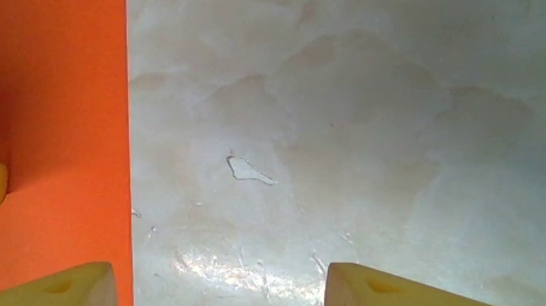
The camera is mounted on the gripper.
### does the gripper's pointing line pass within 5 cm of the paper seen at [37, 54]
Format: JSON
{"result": false}

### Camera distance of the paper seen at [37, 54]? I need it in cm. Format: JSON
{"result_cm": 19.1}

